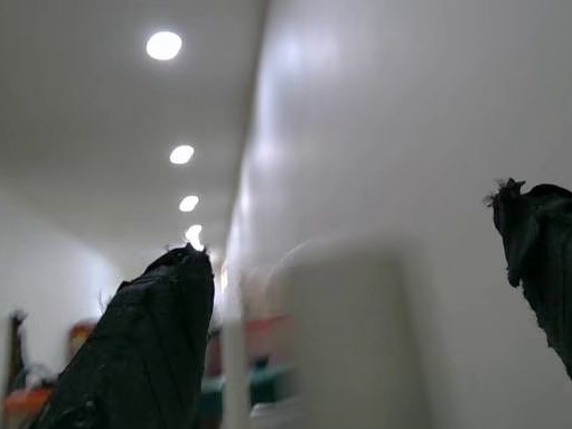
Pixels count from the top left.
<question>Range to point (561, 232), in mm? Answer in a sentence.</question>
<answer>In this image, the depth of point (561, 232) is roughly 77 millimeters.</answer>
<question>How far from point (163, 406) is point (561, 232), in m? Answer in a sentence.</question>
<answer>From point (561, 232) to point (163, 406) it is 0.074 meters.</answer>
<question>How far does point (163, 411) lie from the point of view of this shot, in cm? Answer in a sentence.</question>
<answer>Point (163, 411) lies at roughly 7.5 centimeters from the camera.</answer>
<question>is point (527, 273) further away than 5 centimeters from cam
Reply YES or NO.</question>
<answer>YES.</answer>
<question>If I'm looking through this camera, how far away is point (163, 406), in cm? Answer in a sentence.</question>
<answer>Point (163, 406) has a depth from the camera of 7.5 centimeters.</answer>
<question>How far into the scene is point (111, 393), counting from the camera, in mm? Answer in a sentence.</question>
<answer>Measured from the camera, point (111, 393) is 64 millimeters away.</answer>
